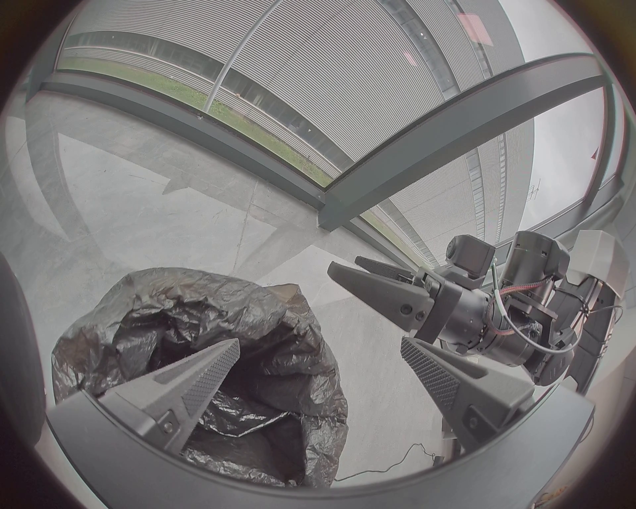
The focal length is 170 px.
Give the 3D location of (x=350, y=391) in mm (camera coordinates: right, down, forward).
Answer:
(102, 417, 438)

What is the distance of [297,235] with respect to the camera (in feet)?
1.660

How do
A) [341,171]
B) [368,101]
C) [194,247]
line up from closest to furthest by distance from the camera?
[194,247] < [368,101] < [341,171]

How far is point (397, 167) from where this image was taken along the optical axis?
0.416 m

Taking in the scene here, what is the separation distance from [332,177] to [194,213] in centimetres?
46.5

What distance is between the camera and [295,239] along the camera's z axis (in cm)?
49.3

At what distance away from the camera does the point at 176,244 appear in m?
0.267

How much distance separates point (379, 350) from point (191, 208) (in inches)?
29.73

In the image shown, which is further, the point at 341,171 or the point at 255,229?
the point at 341,171

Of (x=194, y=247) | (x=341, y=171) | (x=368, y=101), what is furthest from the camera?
(x=341, y=171)

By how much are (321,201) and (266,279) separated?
33.9cm

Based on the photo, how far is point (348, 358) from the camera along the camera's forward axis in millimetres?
480

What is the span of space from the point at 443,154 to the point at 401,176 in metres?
0.129

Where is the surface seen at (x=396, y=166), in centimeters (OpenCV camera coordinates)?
(21.9, -25.0, 41.9)

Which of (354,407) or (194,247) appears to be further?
(354,407)

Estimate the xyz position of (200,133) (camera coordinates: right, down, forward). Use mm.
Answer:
(-309, -322, 333)

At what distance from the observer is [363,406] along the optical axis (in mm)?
448

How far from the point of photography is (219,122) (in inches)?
14.54

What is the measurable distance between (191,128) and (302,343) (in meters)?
0.544

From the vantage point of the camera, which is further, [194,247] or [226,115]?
[226,115]

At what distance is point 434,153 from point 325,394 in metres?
0.533

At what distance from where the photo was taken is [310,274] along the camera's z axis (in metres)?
0.486

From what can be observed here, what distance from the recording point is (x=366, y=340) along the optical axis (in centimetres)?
56.7
